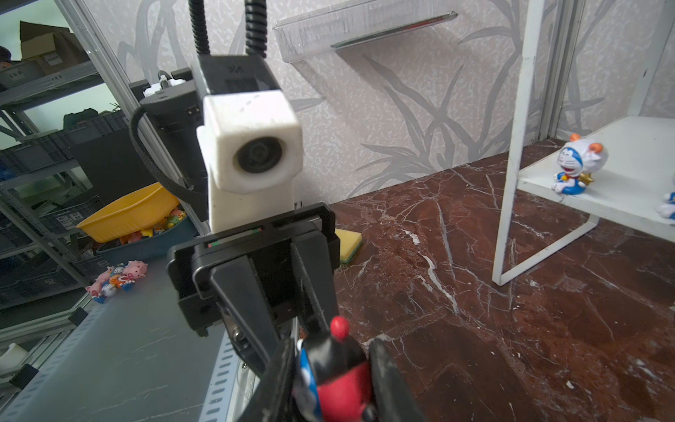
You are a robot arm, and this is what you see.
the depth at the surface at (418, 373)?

28 cm.

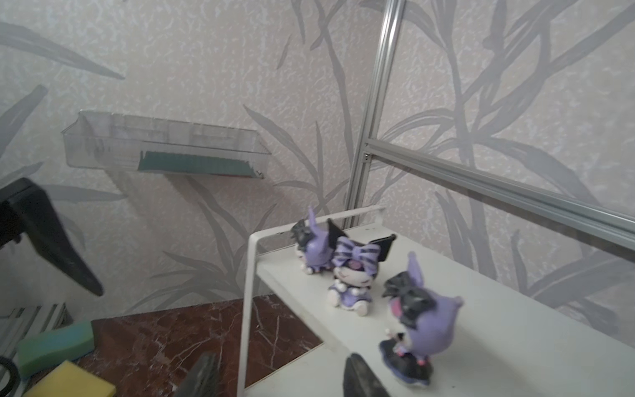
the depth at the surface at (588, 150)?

44 cm.

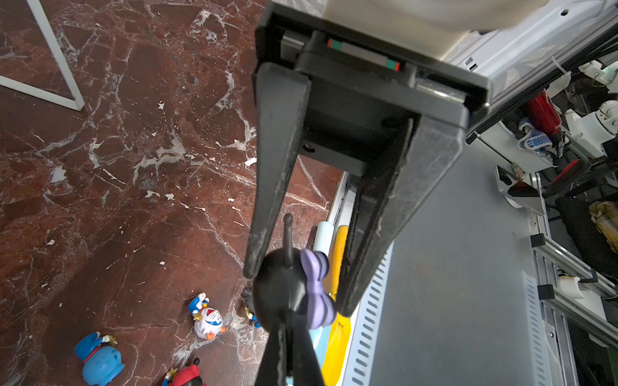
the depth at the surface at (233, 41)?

49 cm.

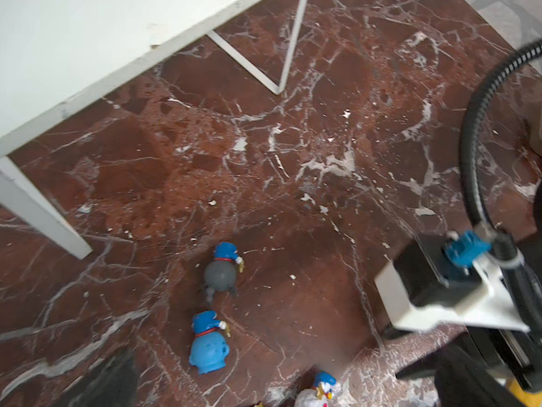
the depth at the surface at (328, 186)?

37 cm.

